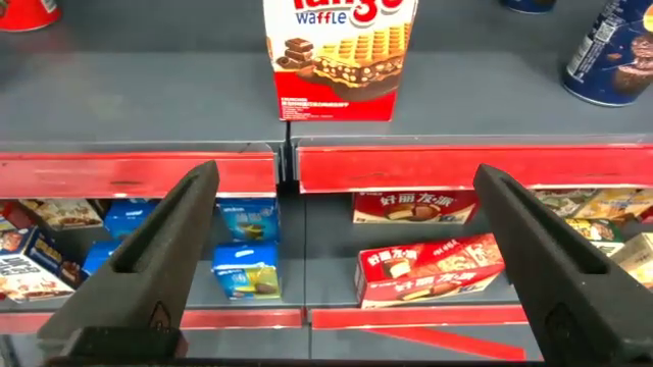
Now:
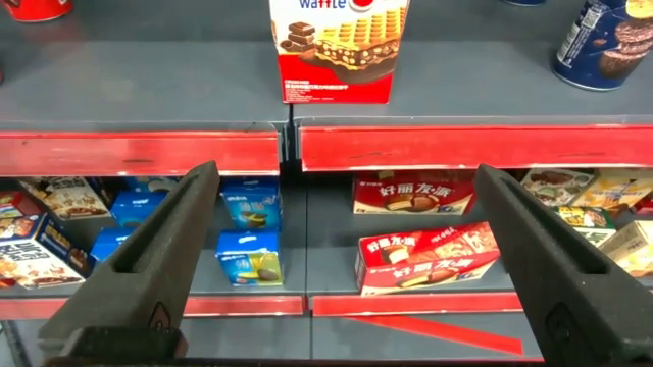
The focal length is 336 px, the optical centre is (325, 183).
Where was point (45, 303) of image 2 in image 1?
[36, 317]
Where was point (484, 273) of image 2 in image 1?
[487, 286]
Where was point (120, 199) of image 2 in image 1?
[114, 210]
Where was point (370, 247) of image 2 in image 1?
[371, 260]
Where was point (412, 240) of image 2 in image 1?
[414, 253]
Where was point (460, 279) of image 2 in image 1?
[463, 292]
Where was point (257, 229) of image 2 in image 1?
[255, 241]
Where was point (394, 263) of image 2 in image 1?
[395, 277]
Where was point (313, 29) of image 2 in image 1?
[311, 45]
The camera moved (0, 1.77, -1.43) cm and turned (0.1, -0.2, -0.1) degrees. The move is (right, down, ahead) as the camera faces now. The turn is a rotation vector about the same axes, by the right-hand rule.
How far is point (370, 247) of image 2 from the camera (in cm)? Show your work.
Same point in image 1: (371, 260)
Lens distortion: small
Without the rotation = (371, 260) rotated by (-0.1, 0.2, 0.1) degrees = (372, 261)
Shift in y = 261 - 247 = 14 px
Pixels from centre = 261 - 183 = 78 px
Depth = (focal length * move down - pixels from centre * move ahead) / shift = (336 * 1.77 - 78 * (-1.43)) / 14 = (594.72 - (-111.54)) / 14 = 706.26 / 14 = 50.4 cm
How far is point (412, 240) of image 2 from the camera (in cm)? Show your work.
Same point in image 1: (414, 253)
Lens distortion: small
Without the rotation = (414, 253) rotated by (-0.1, 0.2, 0.1) degrees = (415, 254)
Shift in y = 254 - 240 = 14 px
Pixels from centre = 254 - 183 = 71 px
Depth = (focal length * move down - pixels from centre * move ahead) / shift = (336 * 1.77 - 71 * (-1.43)) / 14 = (594.72 - (-101.53)) / 14 = 696.25 / 14 = 49.7 cm
